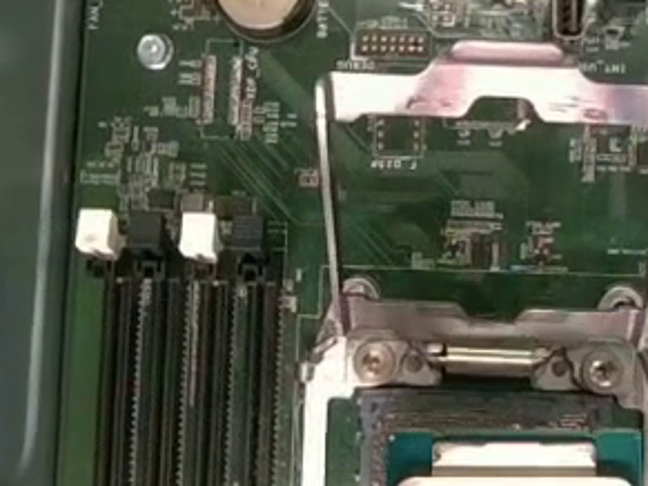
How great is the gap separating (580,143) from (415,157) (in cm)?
3.5

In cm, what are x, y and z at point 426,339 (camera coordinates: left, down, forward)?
(-2.1, 2.0, 18.1)

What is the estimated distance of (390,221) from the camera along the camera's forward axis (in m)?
0.188

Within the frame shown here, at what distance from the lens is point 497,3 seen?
18.5cm

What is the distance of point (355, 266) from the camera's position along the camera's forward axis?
0.189 m

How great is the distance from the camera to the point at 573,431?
0.154 m

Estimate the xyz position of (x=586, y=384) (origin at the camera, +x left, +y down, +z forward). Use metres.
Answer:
(-0.053, 0.029, 0.174)

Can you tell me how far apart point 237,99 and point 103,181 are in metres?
0.034

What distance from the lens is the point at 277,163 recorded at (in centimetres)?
19.3

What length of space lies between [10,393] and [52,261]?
1.08 inches

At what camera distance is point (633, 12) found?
0.179 m

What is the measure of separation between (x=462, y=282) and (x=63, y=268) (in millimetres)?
84

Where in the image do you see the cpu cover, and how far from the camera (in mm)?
(401, 88), 187 mm

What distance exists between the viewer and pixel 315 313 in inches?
7.48

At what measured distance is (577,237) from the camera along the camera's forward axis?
18.1 centimetres
